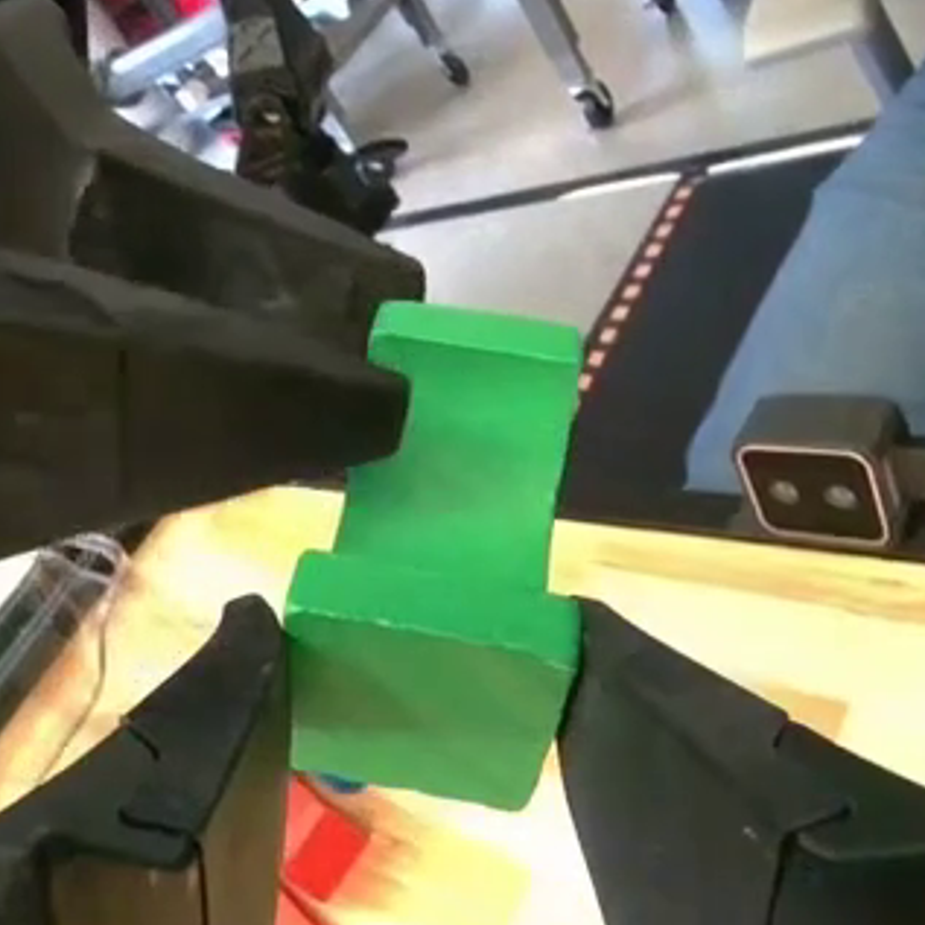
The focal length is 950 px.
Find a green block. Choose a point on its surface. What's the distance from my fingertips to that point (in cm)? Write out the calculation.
Where the fingertips would meet: pixel (418, 653), depth: about 11.0 cm
Green block: pixel (433, 637), depth: about 9.4 cm
Ahead = object depth - fingertip depth = 9.4 - 11.0 = -1.6 cm
Right of the fingertips: about 0.0 cm
Down from the fingertips: about -0.4 cm
Total distance = sqrt(ahead^2 + right^2 + down^2) = sqrt((-1.6)^2 + 0.0^2 + (-0.4)^2) = 1.6 cm
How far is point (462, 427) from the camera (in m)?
0.117
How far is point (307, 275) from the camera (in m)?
0.143
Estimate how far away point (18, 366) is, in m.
0.106
